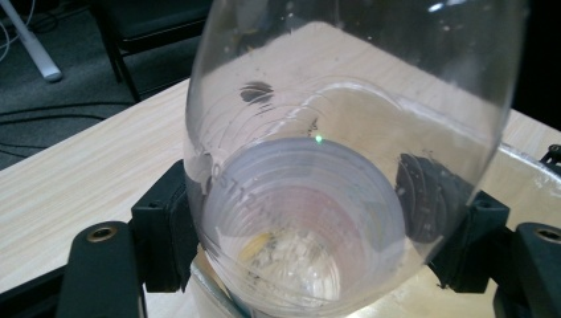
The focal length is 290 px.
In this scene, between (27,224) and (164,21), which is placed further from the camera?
(164,21)

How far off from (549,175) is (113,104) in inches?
56.22

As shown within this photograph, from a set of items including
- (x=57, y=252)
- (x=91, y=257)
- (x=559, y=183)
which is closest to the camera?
(x=91, y=257)

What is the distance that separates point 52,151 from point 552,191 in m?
0.436

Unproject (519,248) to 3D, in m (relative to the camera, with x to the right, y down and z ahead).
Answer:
(0.053, 0.020, 0.063)

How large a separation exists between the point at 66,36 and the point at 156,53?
54.6 centimetres

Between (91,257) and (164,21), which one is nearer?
(91,257)

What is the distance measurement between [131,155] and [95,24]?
1754 millimetres

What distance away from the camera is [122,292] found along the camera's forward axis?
5.0 cm

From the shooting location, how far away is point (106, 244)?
0.062m

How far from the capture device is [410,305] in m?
0.236

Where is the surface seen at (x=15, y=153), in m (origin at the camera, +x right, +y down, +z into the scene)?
(-0.991, -0.023, 1.064)

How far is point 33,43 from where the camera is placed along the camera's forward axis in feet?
4.595

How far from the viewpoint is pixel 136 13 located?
0.931 m

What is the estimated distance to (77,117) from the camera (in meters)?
1.195

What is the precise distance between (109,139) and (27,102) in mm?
1268

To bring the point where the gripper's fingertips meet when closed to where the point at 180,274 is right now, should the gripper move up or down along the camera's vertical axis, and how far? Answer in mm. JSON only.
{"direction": "down", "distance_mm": 23}

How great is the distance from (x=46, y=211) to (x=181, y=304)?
0.541 ft

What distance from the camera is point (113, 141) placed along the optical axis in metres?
0.334

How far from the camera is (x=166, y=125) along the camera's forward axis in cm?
35.5

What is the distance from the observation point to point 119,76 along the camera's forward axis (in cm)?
131.5

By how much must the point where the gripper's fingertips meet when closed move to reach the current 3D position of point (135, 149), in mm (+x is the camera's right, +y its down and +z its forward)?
(-176, -19, 216)

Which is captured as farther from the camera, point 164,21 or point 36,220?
point 164,21

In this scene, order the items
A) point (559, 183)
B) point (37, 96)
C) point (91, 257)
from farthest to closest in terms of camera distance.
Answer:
1. point (37, 96)
2. point (559, 183)
3. point (91, 257)

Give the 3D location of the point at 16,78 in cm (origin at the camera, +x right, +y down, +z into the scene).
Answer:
(-120.8, -36.7, 130.5)

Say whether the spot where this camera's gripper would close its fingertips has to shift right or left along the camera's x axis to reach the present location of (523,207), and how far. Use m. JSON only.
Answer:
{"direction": "right", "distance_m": 0.134}

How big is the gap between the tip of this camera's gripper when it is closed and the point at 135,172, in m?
0.256
